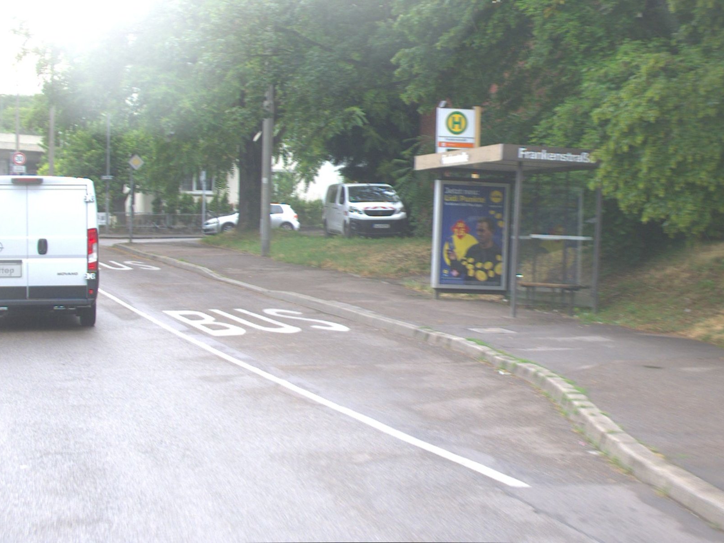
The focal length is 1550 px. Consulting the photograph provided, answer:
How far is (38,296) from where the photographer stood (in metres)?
21.6

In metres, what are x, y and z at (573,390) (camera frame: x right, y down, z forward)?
(1.93, 1.08, 14.12)

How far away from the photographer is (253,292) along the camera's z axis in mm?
30689

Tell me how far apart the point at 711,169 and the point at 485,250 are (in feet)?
25.8

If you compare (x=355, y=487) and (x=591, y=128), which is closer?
(x=355, y=487)

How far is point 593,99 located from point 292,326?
959cm

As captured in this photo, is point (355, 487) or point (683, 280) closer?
point (355, 487)

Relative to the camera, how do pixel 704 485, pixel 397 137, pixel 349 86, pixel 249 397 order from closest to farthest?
pixel 704 485 < pixel 249 397 < pixel 349 86 < pixel 397 137

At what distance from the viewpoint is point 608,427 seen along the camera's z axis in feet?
38.1

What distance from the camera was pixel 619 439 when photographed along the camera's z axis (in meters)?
11.0

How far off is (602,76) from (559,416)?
13.7 m

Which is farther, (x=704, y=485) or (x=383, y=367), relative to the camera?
(x=383, y=367)

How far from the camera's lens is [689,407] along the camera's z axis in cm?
1277

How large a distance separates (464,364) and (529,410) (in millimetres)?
3989

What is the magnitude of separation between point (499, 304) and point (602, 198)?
2438mm

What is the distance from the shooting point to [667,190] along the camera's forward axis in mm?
20127

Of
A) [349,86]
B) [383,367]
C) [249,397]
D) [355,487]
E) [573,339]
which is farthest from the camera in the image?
[349,86]

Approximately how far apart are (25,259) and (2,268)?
1.11 feet

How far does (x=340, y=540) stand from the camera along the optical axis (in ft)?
26.2

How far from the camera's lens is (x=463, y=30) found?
30.4m

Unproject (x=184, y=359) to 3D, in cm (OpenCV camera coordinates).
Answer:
(-205, 102, 1798)

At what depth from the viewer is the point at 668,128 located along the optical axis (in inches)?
783

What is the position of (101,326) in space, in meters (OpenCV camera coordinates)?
(-3.80, 0.80, 22.66)
